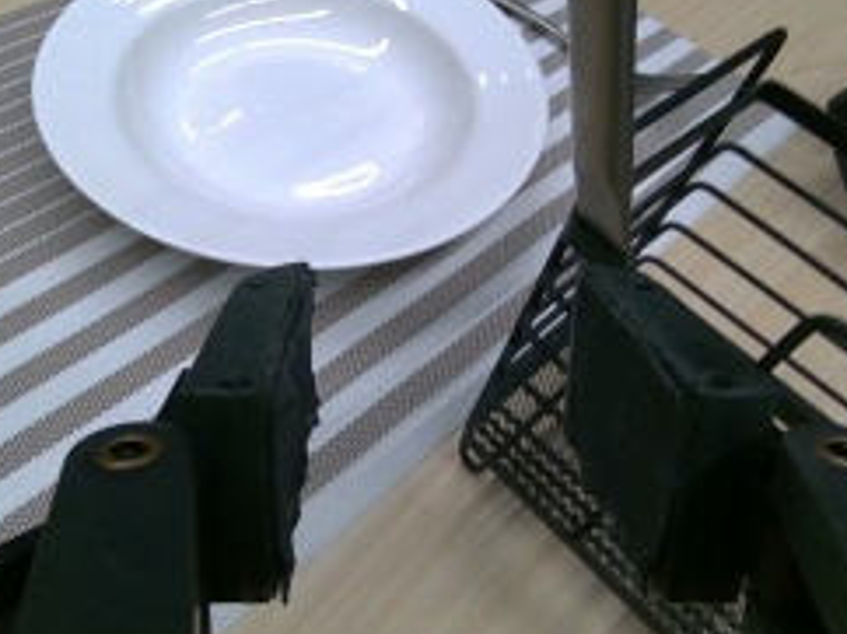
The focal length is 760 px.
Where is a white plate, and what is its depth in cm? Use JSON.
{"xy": [292, 96], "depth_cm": 34.8}
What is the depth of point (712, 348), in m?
0.079
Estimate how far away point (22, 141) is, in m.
0.324
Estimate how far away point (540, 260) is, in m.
0.315
